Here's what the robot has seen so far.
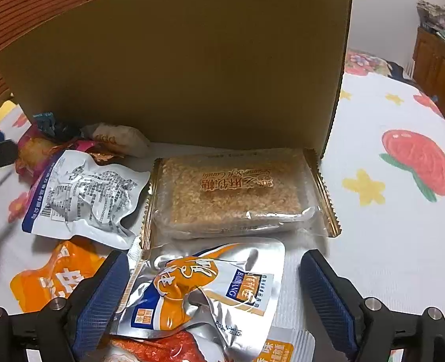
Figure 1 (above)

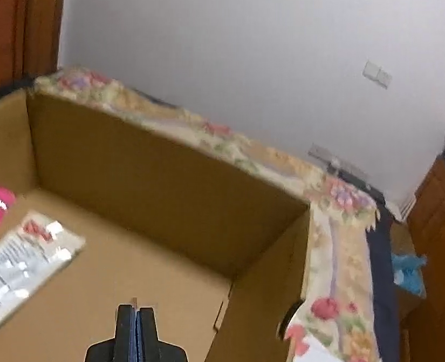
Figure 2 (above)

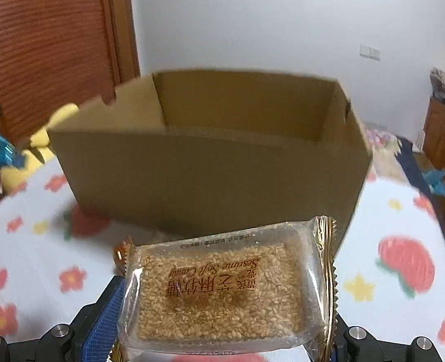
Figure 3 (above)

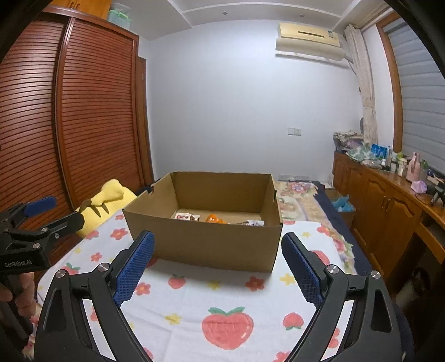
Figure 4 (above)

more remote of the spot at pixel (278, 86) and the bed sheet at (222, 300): The spot at pixel (278, 86).
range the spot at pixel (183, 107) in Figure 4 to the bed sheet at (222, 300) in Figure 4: 222.3 centimetres.
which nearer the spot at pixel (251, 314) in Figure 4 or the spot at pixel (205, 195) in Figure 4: The spot at pixel (251, 314) in Figure 4.
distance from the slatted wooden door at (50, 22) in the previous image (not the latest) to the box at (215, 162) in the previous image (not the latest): 107.8 centimetres.
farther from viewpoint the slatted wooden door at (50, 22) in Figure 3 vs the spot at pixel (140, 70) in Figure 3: The spot at pixel (140, 70) in Figure 3.
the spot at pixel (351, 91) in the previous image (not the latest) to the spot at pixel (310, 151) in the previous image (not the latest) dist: 200.5 centimetres.
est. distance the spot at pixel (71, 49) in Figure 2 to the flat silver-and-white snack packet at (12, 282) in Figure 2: 223.3 centimetres.
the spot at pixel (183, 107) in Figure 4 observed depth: 205.2 centimetres.
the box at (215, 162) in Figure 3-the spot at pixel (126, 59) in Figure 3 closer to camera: The box at (215, 162) in Figure 3.
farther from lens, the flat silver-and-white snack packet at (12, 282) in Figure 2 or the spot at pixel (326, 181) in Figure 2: The spot at pixel (326, 181) in Figure 2.
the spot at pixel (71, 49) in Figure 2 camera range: 203.7 centimetres.
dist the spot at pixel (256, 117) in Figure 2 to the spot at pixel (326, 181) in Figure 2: 87.7 centimetres.
